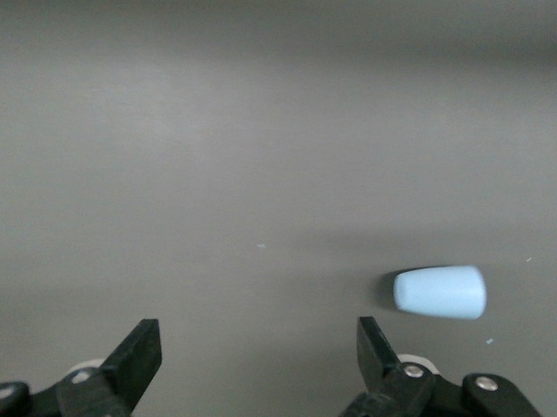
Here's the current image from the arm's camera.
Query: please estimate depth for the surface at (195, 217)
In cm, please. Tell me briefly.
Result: Measured from the camera, the surface at (195, 217) is 50.8 cm away.
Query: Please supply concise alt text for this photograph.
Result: Pale blue tapered object near black gripper fingers
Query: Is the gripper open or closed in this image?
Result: The gripper is open.
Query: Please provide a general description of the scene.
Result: A pale blue, tapered object lies on its side on a plain grey surface. Two black mechanical fingers with visible screws extend into the view from the bottom edge. A few tiny light specks are scattered on the otherwise bare surface.
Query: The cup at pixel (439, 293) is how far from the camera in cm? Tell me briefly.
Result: The cup at pixel (439, 293) appears at a camera distance of 48.0 cm.
